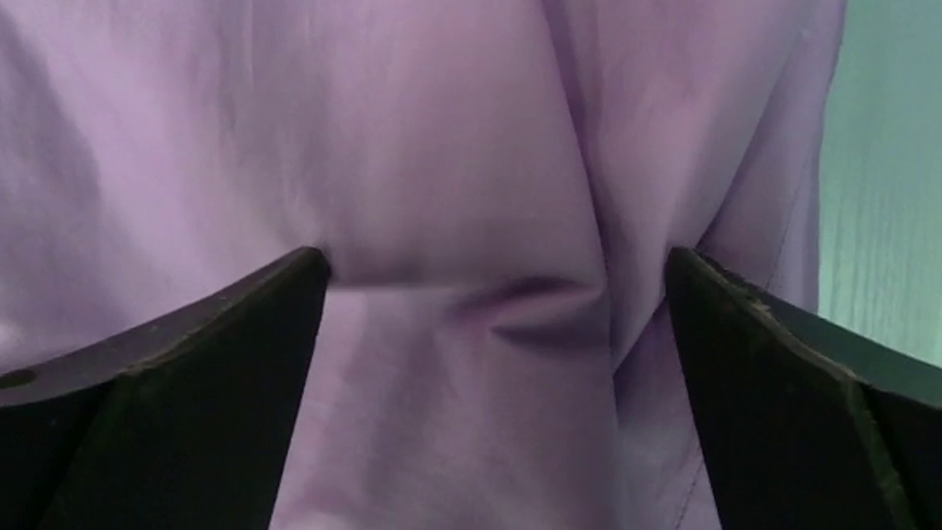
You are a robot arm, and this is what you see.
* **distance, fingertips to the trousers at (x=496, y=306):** 0.011 m
